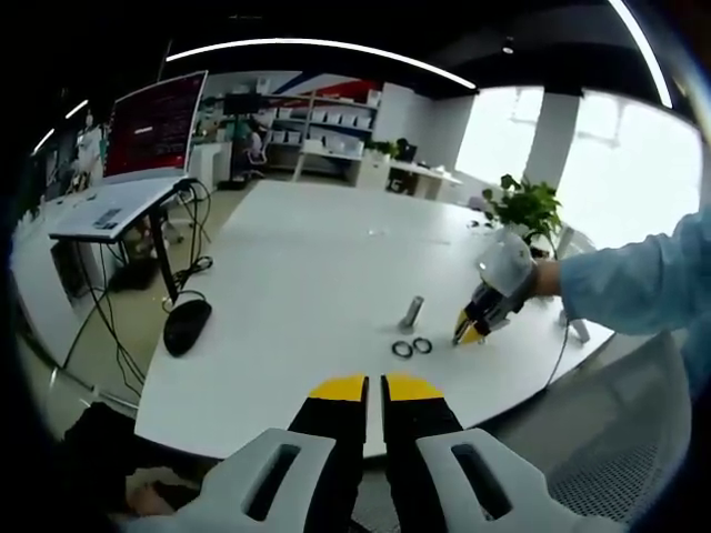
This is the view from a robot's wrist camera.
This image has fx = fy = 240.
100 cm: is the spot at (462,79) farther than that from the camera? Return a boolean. True
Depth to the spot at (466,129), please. 368 cm
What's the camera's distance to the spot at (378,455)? 21 cm
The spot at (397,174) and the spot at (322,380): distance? 406 cm
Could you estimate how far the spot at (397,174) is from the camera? 388 cm
